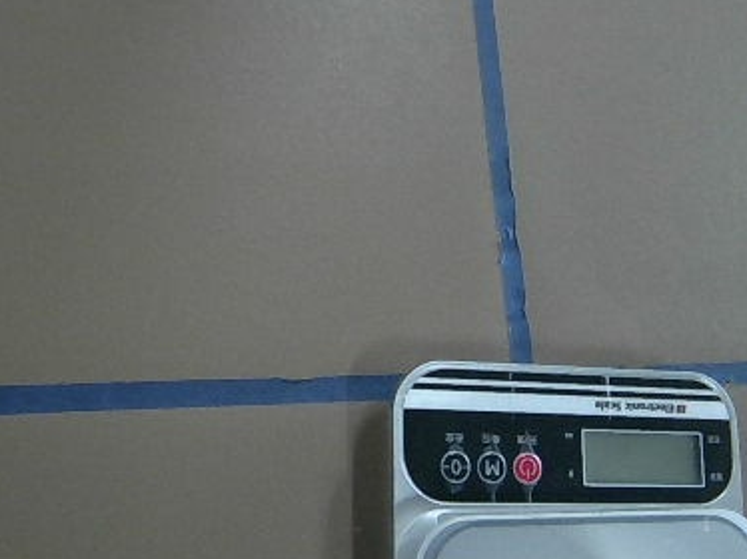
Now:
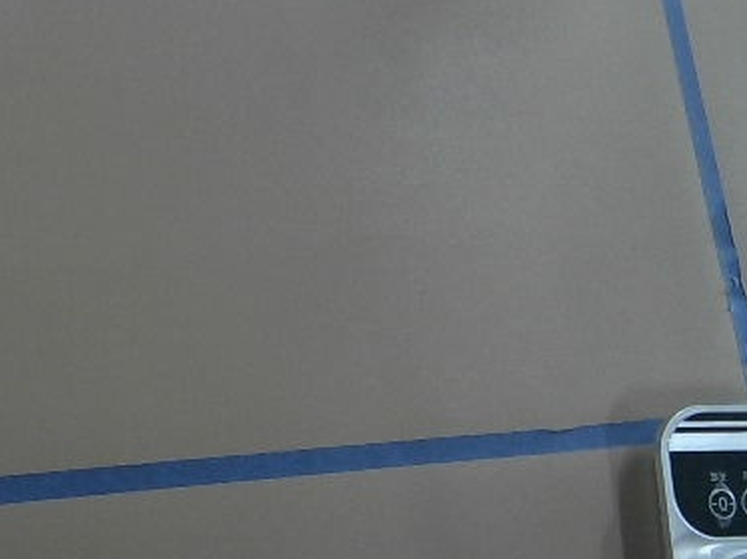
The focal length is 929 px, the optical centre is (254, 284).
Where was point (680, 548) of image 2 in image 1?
[402, 511]
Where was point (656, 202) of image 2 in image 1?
[431, 142]
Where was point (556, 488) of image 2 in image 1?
[285, 442]
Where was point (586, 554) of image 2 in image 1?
[310, 513]
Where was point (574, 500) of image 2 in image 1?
[303, 455]
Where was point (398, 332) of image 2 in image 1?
[124, 263]
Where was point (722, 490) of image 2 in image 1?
[456, 452]
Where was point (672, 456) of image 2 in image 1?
[406, 413]
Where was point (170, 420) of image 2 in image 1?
out of view
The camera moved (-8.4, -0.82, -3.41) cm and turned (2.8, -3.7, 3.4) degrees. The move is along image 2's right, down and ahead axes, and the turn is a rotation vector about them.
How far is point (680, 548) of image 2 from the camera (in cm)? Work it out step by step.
Same point in image 1: (402, 511)
Lens distortion: small
With the camera's turn undone = (402, 511) rotated by (-2.8, 3.7, -3.4) degrees = (482, 552)
Parallax in x = 482 - 680 = -198 px
Pixels from centre = 482 - 254 = 228 px
Depth = (focal length * move right - pixels from centre * move ahead) / parallax = (929 * (-8.4) - 228 * (-3.41)) / (-198) = (-7803.6 - (-777.48)) / (-198) = -7026.12 / (-198) = 35.5 cm
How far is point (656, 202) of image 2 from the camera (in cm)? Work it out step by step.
Same point in image 1: (431, 142)
Lens distortion: small
With the camera's turn undone = (431, 142) rotated by (-2.8, 3.7, -3.4) degrees = (485, 174)
Parallax in x = 485 - 656 = -171 px
Pixels from centre = 485 - 254 = 231 px
Depth = (focal length * move right - pixels from centre * move ahead) / parallax = (929 * (-8.4) - 231 * (-3.41)) / (-171) = (-7803.6 - (-787.71)) / (-171) = -7015.89 / (-171) = 41.0 cm
